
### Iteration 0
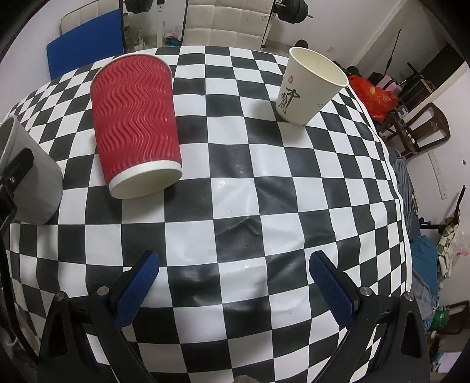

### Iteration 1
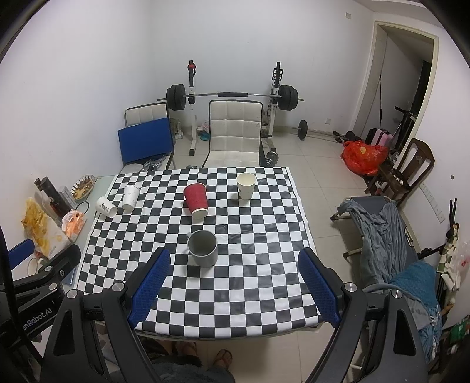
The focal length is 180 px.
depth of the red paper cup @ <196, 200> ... 61.2cm
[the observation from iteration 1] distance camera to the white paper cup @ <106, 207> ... 59.1cm
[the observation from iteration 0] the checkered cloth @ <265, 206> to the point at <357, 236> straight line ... 13.3cm
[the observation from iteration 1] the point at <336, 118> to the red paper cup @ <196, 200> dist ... 277.5cm
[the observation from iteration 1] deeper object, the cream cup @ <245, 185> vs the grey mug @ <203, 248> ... the cream cup
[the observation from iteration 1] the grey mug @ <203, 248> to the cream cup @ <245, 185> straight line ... 26.2cm
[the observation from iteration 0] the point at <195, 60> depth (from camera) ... 21.6cm
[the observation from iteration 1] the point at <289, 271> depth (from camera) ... 51.7cm
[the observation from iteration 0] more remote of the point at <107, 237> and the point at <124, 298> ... the point at <107, 237>
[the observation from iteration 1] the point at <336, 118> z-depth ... 232.3cm
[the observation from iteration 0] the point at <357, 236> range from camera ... 18.5cm
